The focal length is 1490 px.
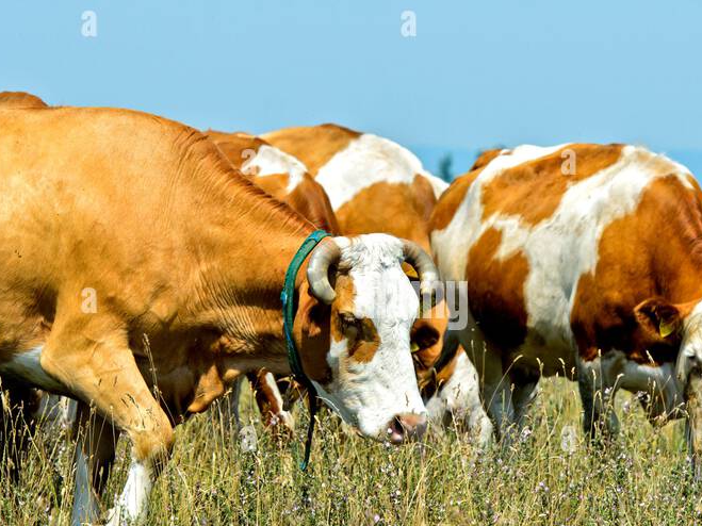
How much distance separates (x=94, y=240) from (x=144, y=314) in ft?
1.34

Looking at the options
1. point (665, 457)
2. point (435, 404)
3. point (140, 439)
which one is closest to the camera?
point (140, 439)

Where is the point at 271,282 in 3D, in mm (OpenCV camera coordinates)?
(-379, 95, 7094)

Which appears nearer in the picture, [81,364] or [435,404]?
[81,364]

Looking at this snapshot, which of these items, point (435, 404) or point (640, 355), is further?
point (435, 404)

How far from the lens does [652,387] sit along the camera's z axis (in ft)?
30.1

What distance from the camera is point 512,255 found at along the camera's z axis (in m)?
10.4

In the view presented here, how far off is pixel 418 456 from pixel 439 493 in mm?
698

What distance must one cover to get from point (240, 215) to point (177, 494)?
1.39m

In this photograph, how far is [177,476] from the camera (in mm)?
7654

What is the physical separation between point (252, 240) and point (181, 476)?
1184mm

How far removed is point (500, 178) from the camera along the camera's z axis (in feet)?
37.0

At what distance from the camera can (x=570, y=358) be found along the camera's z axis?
33.3ft

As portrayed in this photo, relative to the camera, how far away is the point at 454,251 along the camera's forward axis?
36.8 feet

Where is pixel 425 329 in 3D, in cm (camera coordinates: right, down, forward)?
(38, 34, 761)

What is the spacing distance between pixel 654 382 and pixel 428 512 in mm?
2615

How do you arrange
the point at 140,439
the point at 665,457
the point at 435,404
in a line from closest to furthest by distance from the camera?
the point at 140,439 → the point at 665,457 → the point at 435,404

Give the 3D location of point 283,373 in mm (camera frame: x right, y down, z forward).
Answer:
(-342, 562, 7578)

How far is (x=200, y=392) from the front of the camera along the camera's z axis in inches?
288

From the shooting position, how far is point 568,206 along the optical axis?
10053mm

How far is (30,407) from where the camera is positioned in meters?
8.77

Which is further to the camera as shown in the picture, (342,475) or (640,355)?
(640,355)

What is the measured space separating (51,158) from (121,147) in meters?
0.33
